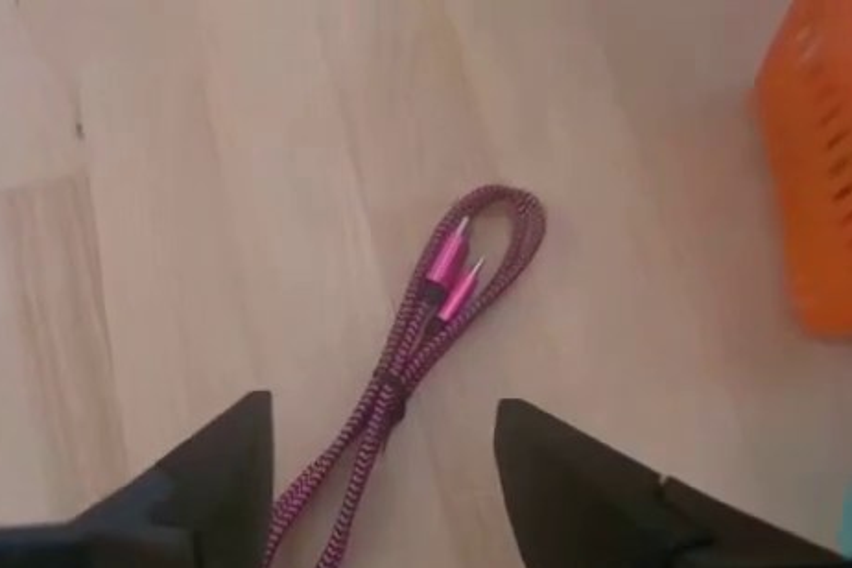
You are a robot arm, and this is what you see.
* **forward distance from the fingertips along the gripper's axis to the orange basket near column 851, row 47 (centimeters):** 7.0
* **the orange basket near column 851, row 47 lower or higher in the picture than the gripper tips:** higher
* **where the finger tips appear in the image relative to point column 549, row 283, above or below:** below
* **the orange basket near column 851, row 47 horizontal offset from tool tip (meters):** 0.118 right
